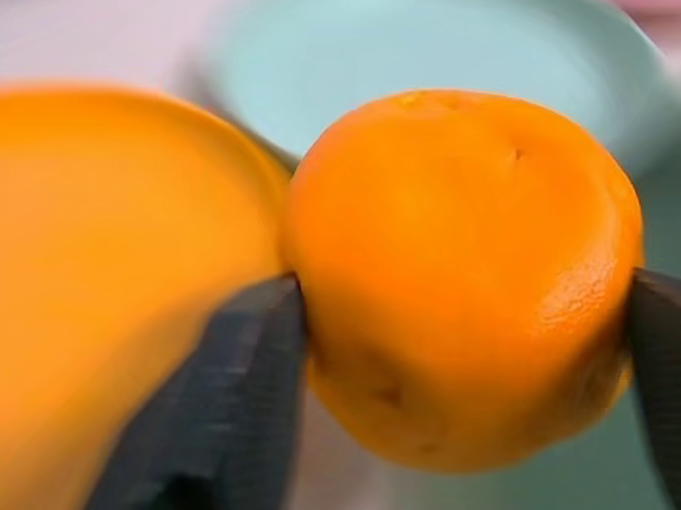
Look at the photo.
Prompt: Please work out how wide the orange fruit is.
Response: 2.0 inches.

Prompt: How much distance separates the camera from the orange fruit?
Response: 3.5 inches.

